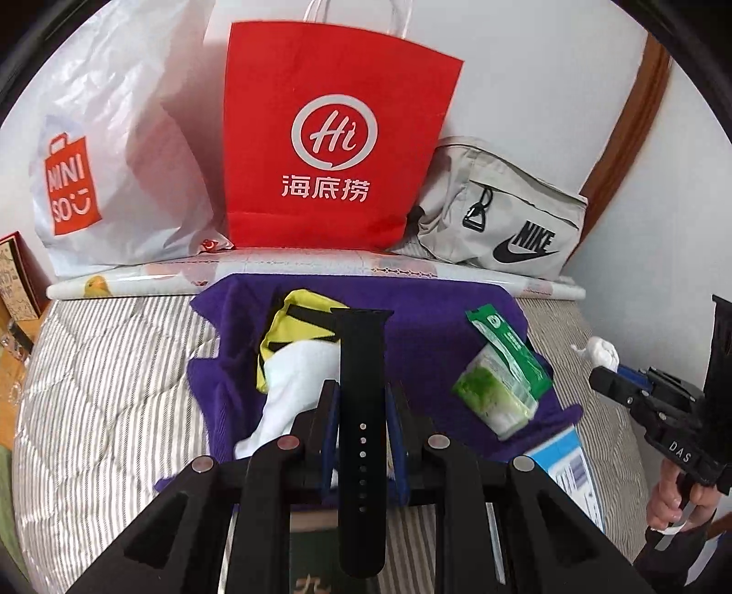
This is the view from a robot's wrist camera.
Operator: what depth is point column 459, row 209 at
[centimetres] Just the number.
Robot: 34
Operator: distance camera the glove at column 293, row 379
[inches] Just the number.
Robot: 7
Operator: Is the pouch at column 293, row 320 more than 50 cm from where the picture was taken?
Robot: nope
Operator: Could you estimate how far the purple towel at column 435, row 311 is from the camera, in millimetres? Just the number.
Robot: 320
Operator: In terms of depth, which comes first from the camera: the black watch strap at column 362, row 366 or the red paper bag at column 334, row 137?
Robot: black watch strap
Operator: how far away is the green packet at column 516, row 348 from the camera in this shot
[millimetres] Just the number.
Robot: 276
